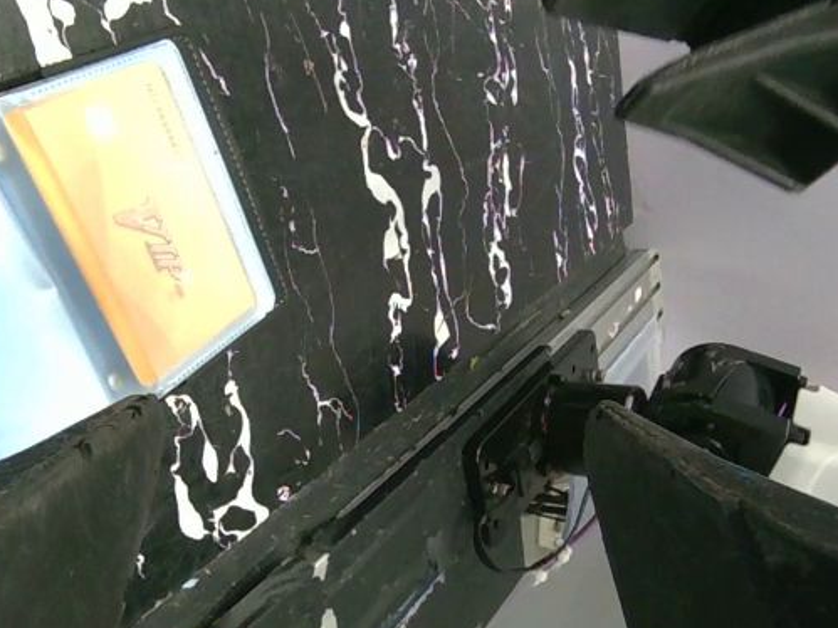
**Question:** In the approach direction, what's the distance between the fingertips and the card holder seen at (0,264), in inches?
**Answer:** around 2 inches

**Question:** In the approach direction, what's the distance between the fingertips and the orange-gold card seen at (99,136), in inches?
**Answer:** around 4 inches

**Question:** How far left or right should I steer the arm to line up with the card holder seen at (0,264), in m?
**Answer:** left 0.10 metres

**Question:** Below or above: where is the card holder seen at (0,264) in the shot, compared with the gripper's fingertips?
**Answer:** above

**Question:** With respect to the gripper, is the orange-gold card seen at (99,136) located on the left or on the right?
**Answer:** left

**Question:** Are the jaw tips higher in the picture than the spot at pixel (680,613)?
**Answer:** yes

